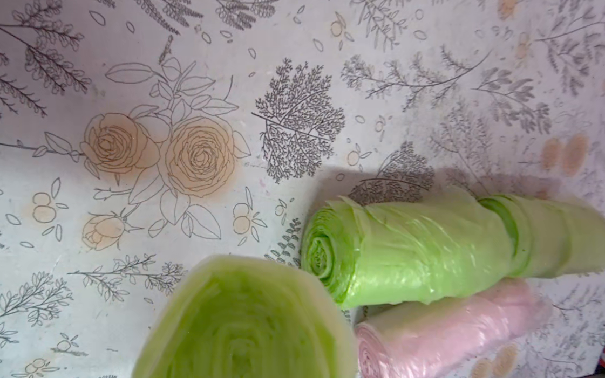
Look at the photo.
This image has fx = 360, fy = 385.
- Looking at this photo, what's the depth of the point at (189, 55) in metres? Answer in a sentence.
- From the lens, the point at (189, 55) is about 0.159 m away.
- Which one's further back, the point at (430, 146) or the point at (128, 244)? Answer in a sentence.
- Out of the point at (430, 146) and the point at (128, 244), the one further from the camera is the point at (430, 146).
- Would you say the point at (523, 181) is behind the point at (170, 93), depth-wise, from the camera's view? Return a boolean.
- True
- Determine the distance from the point at (128, 244) to the point at (170, 93). Use metres. Answer in a sentence.
- The point at (128, 244) and the point at (170, 93) sit about 0.071 m from each other.
